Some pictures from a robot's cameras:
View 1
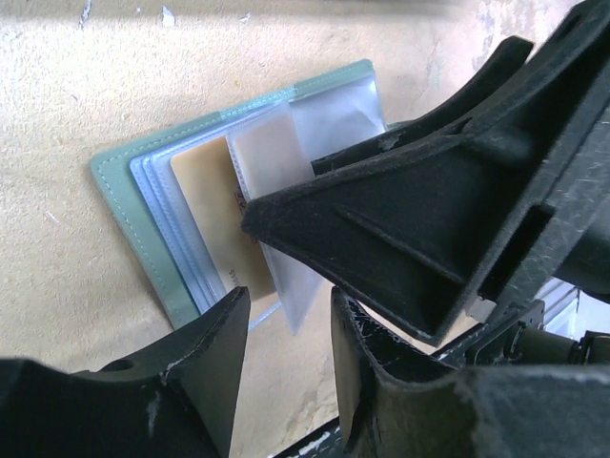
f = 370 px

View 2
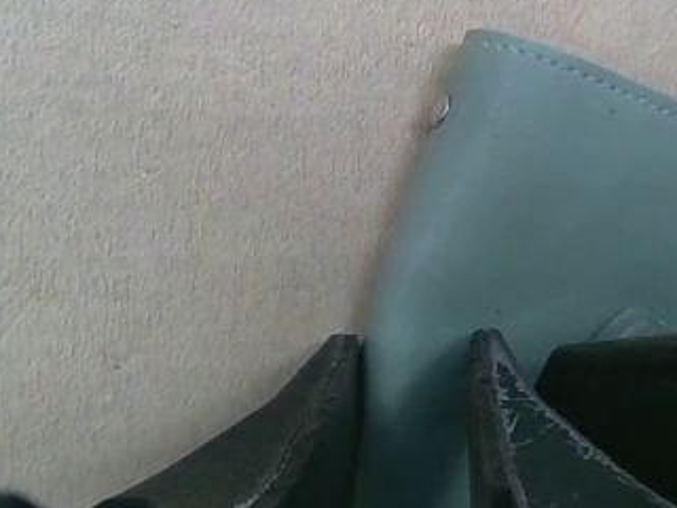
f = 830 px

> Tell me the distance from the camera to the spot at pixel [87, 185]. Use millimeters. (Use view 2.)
about 130 mm
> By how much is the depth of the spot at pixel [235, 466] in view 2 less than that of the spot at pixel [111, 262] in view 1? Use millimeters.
57 mm
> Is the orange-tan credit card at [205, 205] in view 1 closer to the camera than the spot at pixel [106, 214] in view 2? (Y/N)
N
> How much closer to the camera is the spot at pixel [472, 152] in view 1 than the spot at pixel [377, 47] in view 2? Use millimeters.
33 mm
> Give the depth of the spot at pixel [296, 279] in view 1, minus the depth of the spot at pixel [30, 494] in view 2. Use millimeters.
39 mm
